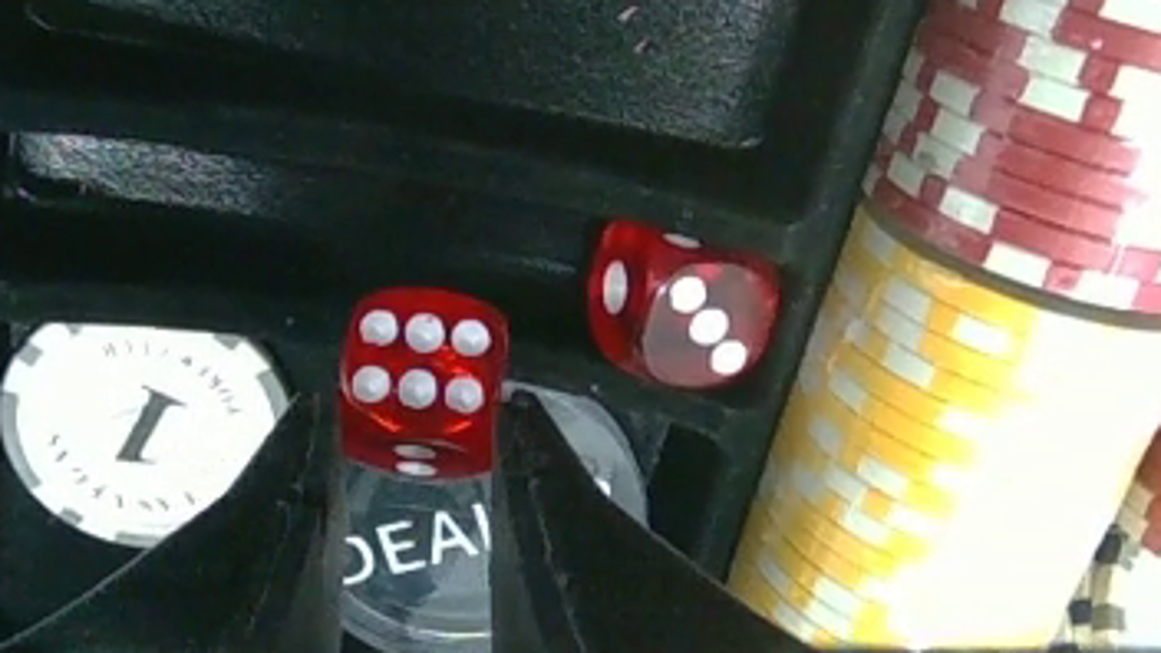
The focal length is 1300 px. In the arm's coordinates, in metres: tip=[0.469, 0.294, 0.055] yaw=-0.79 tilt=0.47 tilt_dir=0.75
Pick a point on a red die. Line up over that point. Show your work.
Red die: pixel (420, 380)
Spot straight below the gripper: (420, 419)
Offset right in the image ≈ 0.000 m
Offset up in the image ≈ 0.010 m
Image right, in the arm's axes = (cos(yaw), sin(yaw)) = (cos(-0.79), sin(-0.79)) = (0.704, -0.710)
Image up, in the arm's axes = (-sin(yaw), cos(yaw)) = (0.710, 0.704)
Move = offset right * image right + offset up * image up = 0.000 * (0.704, -0.710) + 0.010 * (0.710, 0.704) = (0.007, 0.007) m
New position = tip + move = (0.469, 0.294) + (0.007, 0.007) = (0.476, 0.301) m
Length of the move = sqrt(0.007^2 + 0.007^2) = 0.010 m
Already lined up (within 0.02 m)? 0.010 < 0.02, so yes
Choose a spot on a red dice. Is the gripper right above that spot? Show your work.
Red dice: pixel (684, 314)
Spot straight below the gripper: (420, 419)
Offset right in the image ≈ 0.030 m
Offset up in the image ≈ 0.011 m
Image right, in the arm's axes = (cos(yaw), sin(yaw)) = (cos(-0.79), sin(-0.79)) = (0.704, -0.710)
Image up, in the arm's axes = (-sin(yaw), cos(yaw)) = (0.710, 0.704)
Move = offset right * image right + offset up * image up = 0.030 * (0.704, -0.710) + 0.011 * (0.710, 0.704) = (0.029, -0.014) m
New position = tip + move = (0.469, 0.294) + (0.029, -0.014) = (0.498, 0.280) m
Length of the move = sqrt(0.029^2 + (-0.014)^2) = 0.032 m
Lined up (within 0.02 m)? 0.032 >= 0.02, so no
